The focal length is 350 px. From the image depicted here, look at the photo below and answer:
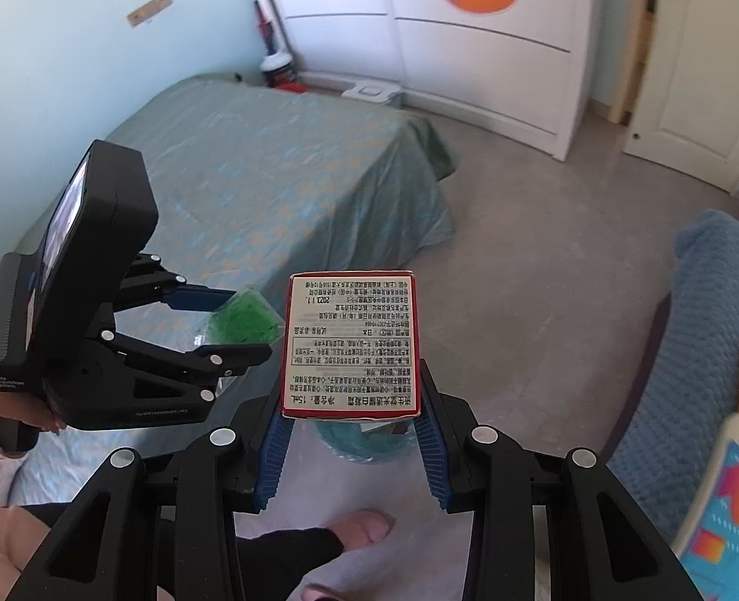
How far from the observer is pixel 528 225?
1114 mm

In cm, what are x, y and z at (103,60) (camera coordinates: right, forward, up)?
(-130.3, 99.3, 117.9)

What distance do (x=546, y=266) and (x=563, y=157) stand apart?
577 mm

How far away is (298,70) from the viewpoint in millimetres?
1800

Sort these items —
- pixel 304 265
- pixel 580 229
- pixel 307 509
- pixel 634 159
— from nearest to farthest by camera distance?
pixel 304 265
pixel 307 509
pixel 580 229
pixel 634 159

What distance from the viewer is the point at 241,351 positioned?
19.4 centimetres

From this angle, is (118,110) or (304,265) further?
(118,110)

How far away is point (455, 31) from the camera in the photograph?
1.055 meters

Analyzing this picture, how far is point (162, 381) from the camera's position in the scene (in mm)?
138

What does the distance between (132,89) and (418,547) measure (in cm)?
226.1

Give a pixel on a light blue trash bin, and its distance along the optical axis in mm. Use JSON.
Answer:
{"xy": [366, 440], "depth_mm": 737}

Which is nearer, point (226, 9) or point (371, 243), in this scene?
point (371, 243)

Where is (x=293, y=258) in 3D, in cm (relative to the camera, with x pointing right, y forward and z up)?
(-15.4, 69.1, 8.5)

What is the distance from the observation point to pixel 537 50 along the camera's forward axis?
2.980 ft

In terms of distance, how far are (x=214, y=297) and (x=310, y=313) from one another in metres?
0.151

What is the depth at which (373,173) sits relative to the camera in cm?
75.6

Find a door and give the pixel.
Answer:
(707, 62)

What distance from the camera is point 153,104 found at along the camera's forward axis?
128.2 centimetres

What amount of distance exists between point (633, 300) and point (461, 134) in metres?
1.001
